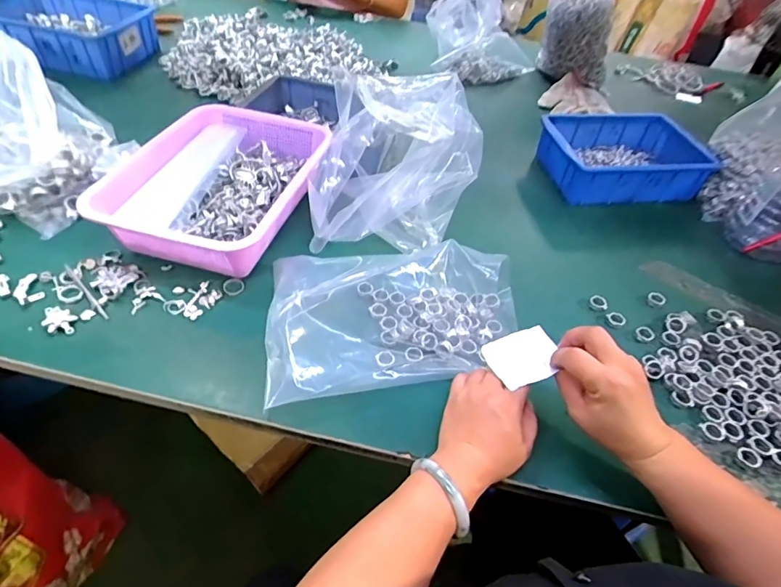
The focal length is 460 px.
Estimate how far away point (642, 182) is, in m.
0.750
